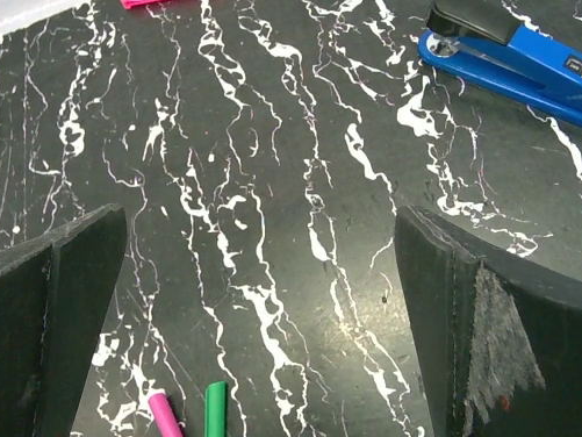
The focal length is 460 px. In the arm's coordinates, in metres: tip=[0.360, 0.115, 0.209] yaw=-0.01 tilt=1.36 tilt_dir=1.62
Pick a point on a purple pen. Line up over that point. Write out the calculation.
Purple pen: at (160, 408)
Going straight down, the gripper lands at: (338, 308)
Gap right in the picture ~ -0.120 m
Gap up in the picture ~ -0.061 m
Picture right, in the arm's axes = (cos(yaw), sin(yaw)) = (cos(-0.01), sin(-0.01)) = (1.000, -0.010)
Picture up, in the arm's axes = (-sin(yaw), cos(yaw)) = (0.010, 1.000)
Move = gap right * picture right + gap up * picture up = -0.120 * (1.000, -0.010) + (-0.061) * (0.010, 1.000) = (-0.121, -0.060) m
Target = tip + move = (0.360, 0.115) + (-0.121, -0.060) = (0.239, 0.055) m
Distance to move = sqrt((-0.121)**2 + (-0.060)**2) = 0.135 m
Lined up before the move (within 0.02 m)? 0.135 >= 0.02, so no
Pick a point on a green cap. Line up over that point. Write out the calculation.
Green cap: at (217, 389)
Going straight down, the gripper lands at: (338, 308)
Gap right in the picture ~ -0.082 m
Gap up in the picture ~ -0.051 m
Picture right, in the arm's axes = (cos(yaw), sin(yaw)) = (cos(-0.01), sin(-0.01)) = (1.000, -0.010)
Picture up, in the arm's axes = (-sin(yaw), cos(yaw)) = (0.010, 1.000)
Move = gap right * picture right + gap up * picture up = -0.082 * (1.000, -0.010) + (-0.051) * (0.010, 1.000) = (-0.083, -0.050) m
Target = tip + move = (0.360, 0.115) + (-0.083, -0.050) = (0.277, 0.065) m
Distance to move = sqrt((-0.083)**2 + (-0.050)**2) = 0.097 m
Lined up before the move (within 0.02 m)? 0.097 >= 0.02, so no
